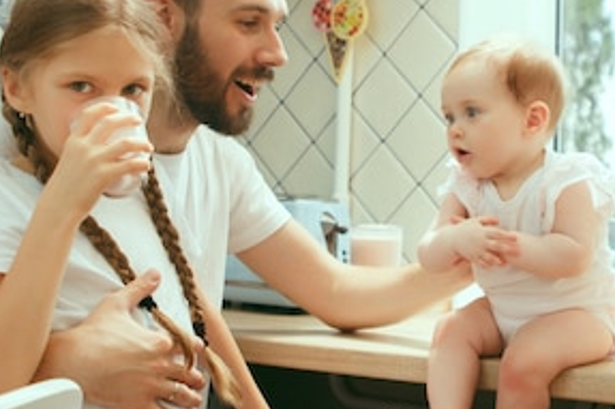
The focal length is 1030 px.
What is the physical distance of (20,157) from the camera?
1.39 meters

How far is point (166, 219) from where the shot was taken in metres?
1.47

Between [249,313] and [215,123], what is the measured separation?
1.58ft

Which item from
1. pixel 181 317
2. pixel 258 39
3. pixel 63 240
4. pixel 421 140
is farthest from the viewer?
pixel 421 140

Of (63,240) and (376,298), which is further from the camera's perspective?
(376,298)

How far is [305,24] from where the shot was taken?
2.59 meters

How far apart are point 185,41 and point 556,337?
77 cm

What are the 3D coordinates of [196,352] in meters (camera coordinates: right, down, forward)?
(-0.14, 0.20, 1.39)

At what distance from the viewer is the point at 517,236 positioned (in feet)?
4.73

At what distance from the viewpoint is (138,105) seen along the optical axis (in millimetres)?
1345

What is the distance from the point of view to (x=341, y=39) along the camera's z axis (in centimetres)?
247

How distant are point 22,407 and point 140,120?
501 millimetres

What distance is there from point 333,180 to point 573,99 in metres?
0.62

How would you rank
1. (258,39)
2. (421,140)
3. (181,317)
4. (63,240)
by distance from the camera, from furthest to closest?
(421,140) > (258,39) > (181,317) > (63,240)

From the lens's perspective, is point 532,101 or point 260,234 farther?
point 260,234

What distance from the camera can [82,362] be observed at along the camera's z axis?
123 centimetres

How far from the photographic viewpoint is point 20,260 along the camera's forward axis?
1186mm

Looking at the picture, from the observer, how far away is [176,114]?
1.64 m

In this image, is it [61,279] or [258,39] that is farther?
[258,39]

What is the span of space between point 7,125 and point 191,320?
14.0 inches

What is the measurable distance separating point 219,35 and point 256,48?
0.20ft

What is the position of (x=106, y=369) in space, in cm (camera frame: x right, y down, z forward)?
(-23, 19, 124)

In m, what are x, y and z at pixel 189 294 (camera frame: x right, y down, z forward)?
(-0.16, 0.12, 1.45)
